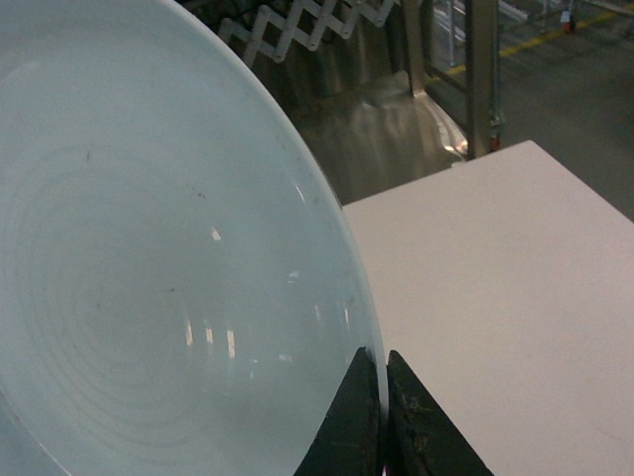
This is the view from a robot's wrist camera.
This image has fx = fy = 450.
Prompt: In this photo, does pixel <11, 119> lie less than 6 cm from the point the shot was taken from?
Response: no

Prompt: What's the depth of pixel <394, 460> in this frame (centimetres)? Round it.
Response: 8 cm

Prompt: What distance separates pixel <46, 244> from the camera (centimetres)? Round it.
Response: 14 cm

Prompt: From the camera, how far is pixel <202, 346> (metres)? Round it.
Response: 0.13 m

